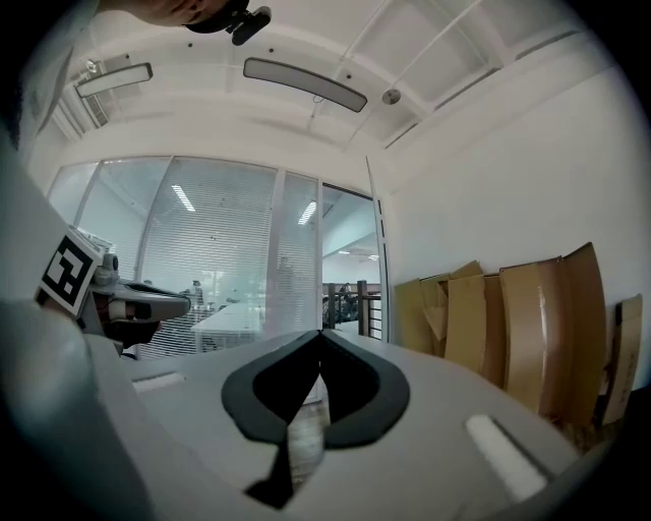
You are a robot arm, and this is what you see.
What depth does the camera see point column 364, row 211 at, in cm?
178.1 cm

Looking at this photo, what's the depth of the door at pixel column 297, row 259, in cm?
130.7 cm

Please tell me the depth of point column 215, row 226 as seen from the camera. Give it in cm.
105.0 cm

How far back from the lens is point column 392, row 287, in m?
1.685 m

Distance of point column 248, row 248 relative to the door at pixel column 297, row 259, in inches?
16.2 in

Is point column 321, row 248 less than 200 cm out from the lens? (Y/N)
Y

